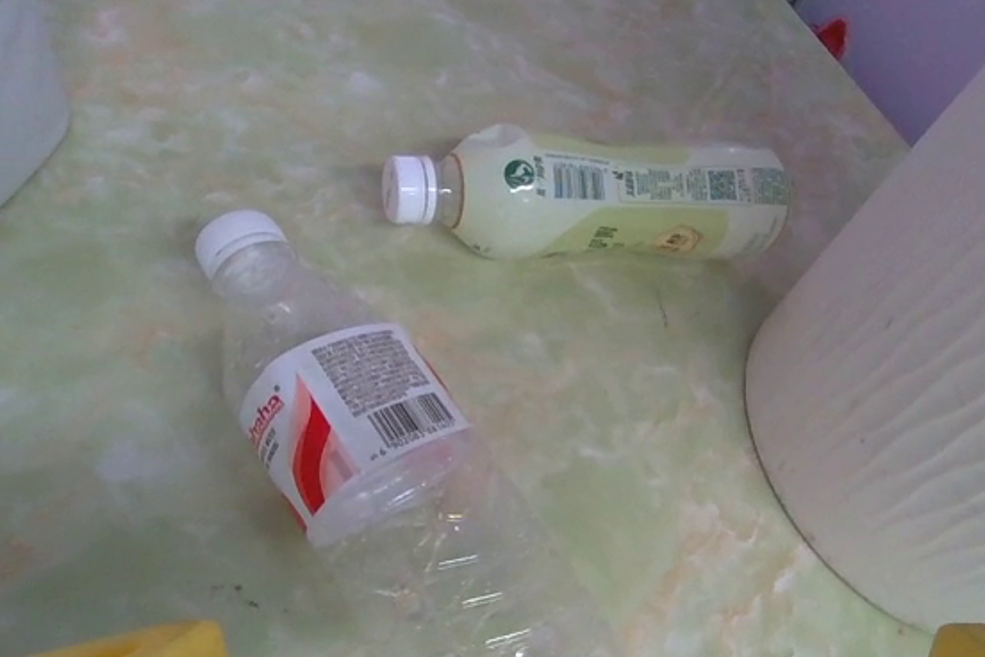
From the image, the width of the red-and-white label is estimated at 6.3 centimeters.
